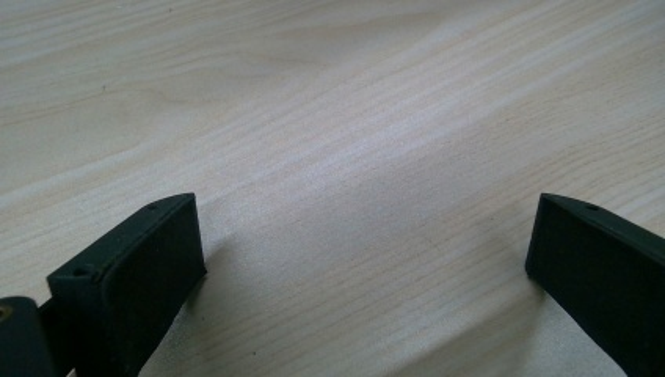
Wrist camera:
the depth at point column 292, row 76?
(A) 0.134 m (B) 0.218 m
(A) 0.134 m
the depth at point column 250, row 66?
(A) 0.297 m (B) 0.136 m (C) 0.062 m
(B) 0.136 m
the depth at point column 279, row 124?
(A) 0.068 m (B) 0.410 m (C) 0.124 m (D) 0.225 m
(C) 0.124 m
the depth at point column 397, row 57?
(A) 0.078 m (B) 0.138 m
(B) 0.138 m
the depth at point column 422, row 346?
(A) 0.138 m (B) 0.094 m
(B) 0.094 m
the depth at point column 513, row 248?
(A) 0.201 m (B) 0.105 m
(B) 0.105 m
